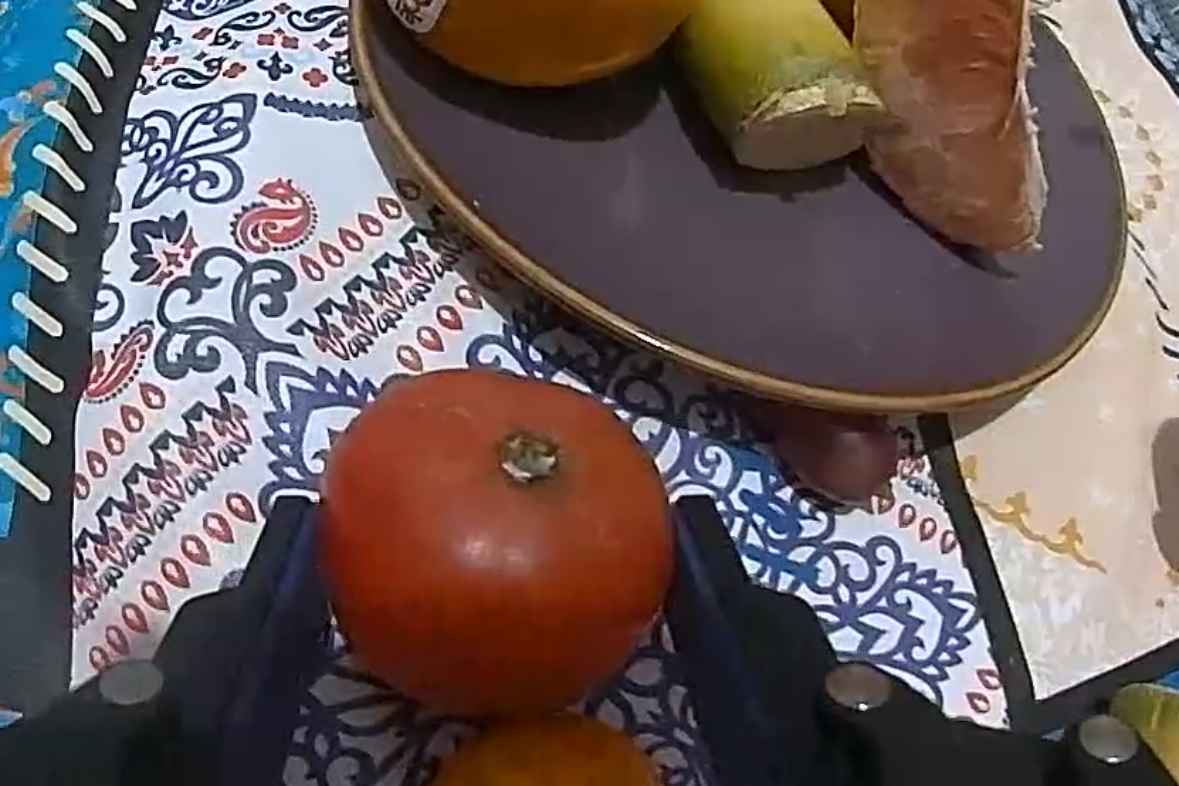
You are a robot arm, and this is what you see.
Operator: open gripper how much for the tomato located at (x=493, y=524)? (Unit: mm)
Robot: Around 45 millimeters.
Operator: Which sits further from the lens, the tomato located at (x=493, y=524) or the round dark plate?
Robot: The round dark plate.
